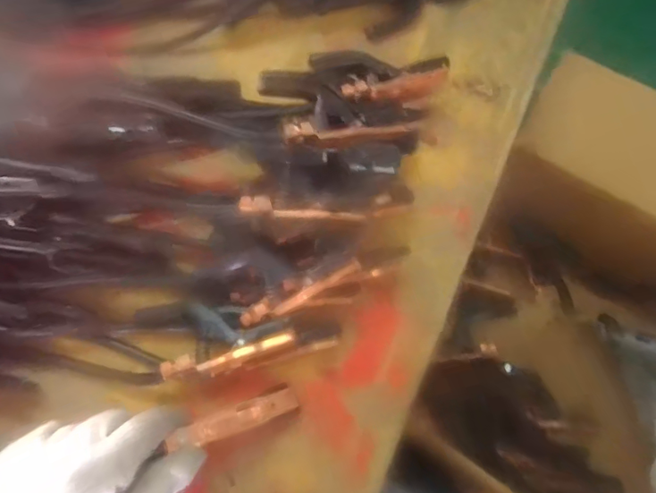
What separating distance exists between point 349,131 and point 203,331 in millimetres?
187

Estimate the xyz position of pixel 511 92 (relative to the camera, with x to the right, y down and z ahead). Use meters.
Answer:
(0.178, -0.151, 0.495)

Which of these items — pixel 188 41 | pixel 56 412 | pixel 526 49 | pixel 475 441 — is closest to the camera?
pixel 56 412

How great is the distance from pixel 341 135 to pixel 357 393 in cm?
19.7

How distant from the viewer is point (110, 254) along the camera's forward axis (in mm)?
385

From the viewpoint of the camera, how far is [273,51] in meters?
0.489

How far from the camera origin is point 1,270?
0.358m

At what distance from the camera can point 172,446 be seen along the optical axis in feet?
1.042

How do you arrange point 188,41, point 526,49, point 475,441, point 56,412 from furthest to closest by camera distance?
1. point 475,441
2. point 526,49
3. point 188,41
4. point 56,412

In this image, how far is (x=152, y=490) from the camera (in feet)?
0.972

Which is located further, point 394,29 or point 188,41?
point 394,29

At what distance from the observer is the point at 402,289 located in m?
0.433

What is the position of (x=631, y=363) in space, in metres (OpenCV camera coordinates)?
(0.364, 0.138, 0.645)

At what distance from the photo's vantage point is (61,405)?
0.377 metres

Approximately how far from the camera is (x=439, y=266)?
434 millimetres

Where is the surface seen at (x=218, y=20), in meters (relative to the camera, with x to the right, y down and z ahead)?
(-0.107, -0.220, 0.473)

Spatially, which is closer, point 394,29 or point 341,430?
point 341,430

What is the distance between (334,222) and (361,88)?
0.443 feet

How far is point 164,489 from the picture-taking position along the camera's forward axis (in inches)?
11.80

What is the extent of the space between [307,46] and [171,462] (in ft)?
1.276

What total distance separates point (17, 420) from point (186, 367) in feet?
0.432

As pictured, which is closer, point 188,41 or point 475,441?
point 188,41

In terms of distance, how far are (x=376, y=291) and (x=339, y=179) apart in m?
0.096
